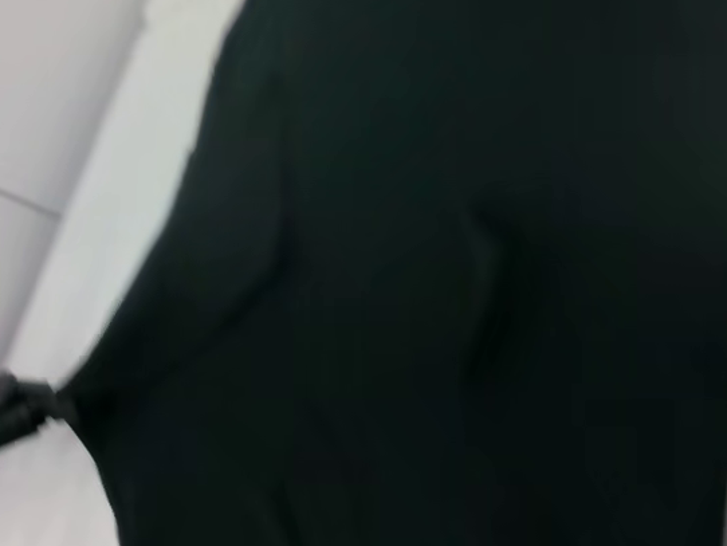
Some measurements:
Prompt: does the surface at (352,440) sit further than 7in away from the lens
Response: Yes

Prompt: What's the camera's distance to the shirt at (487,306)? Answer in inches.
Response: About 12.9in from the camera.

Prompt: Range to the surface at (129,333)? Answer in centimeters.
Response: I'd say 59.7cm.

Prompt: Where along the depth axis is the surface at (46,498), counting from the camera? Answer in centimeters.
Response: 61.5cm.

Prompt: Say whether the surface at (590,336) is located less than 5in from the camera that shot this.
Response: No

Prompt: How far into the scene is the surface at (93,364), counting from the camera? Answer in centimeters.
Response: It's 61.5cm away.

